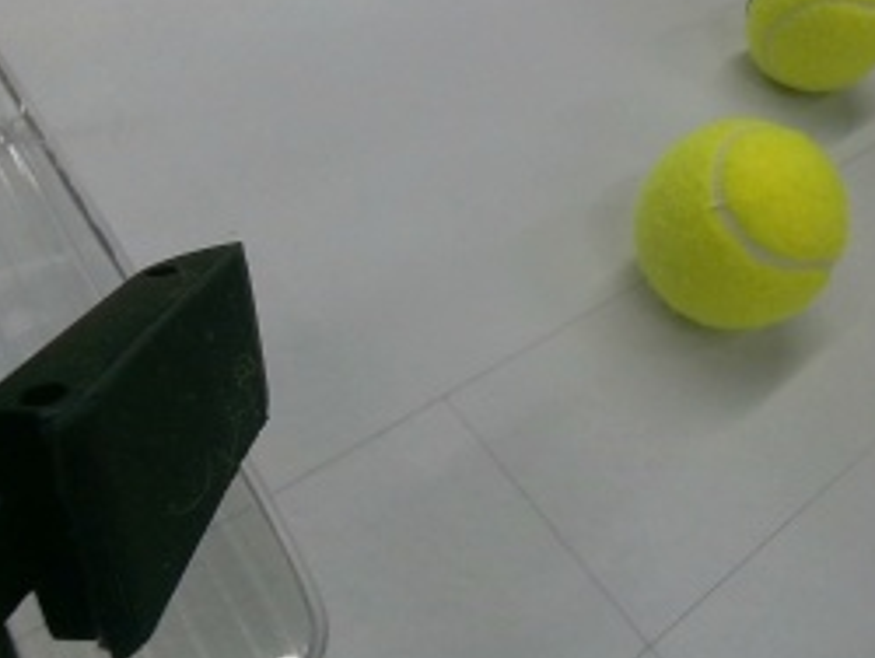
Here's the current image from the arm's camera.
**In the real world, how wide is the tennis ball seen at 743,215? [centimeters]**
About 6 cm

